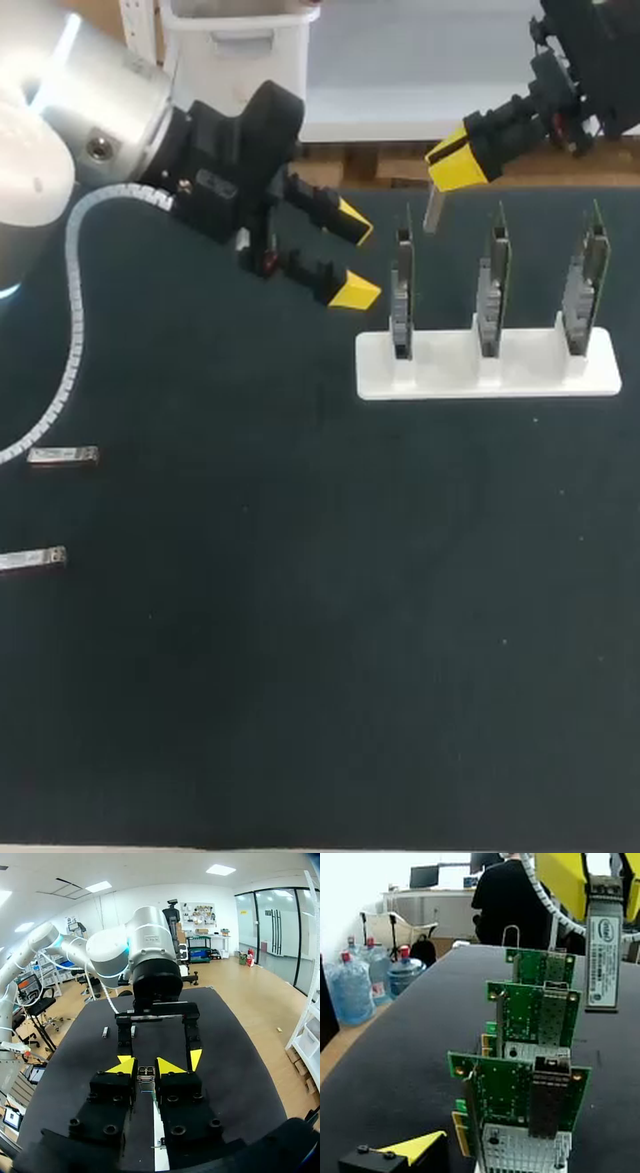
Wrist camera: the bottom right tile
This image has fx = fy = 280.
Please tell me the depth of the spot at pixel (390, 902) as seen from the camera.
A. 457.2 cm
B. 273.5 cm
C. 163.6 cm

B. 273.5 cm

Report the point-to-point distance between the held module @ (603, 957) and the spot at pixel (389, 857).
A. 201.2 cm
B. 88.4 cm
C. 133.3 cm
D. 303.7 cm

D. 303.7 cm

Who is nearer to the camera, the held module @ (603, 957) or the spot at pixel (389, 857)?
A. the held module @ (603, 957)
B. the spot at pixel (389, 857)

A. the held module @ (603, 957)

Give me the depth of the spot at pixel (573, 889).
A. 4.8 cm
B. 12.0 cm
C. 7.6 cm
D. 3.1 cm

B. 12.0 cm

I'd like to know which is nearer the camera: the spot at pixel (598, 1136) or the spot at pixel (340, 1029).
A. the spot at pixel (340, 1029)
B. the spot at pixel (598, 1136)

B. the spot at pixel (598, 1136)

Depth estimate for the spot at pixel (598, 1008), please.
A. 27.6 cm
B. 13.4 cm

B. 13.4 cm

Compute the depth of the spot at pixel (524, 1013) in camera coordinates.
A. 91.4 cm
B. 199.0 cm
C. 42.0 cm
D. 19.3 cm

D. 19.3 cm

